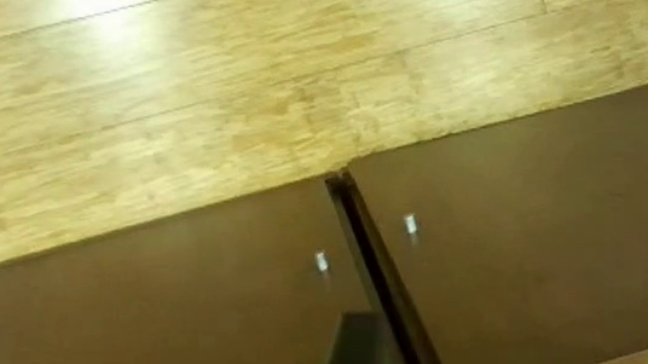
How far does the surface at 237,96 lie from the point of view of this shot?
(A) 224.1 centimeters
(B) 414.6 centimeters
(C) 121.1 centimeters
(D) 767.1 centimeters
C

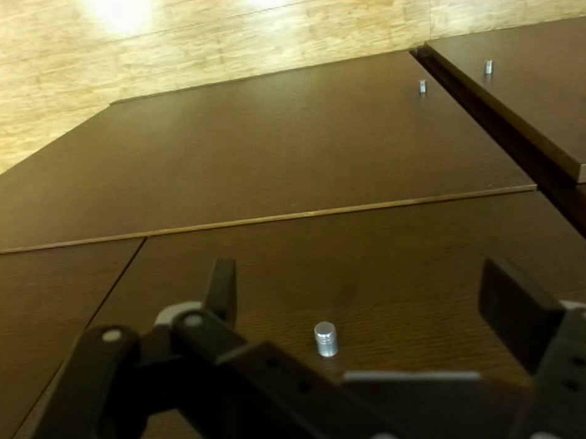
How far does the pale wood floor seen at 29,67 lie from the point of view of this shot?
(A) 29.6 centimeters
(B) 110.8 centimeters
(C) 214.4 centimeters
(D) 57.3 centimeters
B

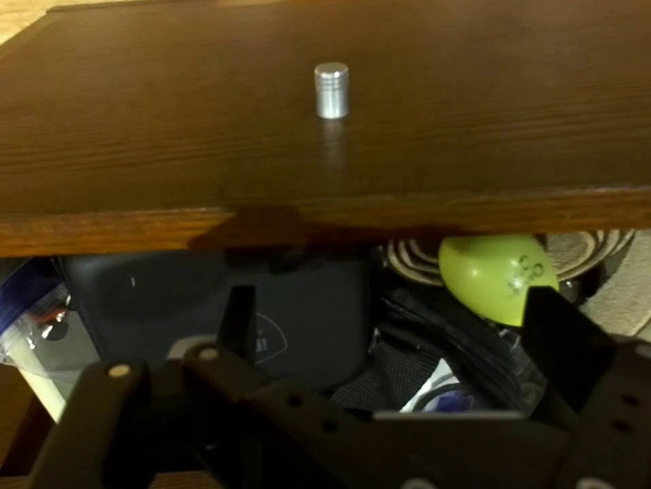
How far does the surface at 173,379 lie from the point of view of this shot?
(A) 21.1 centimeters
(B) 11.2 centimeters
B

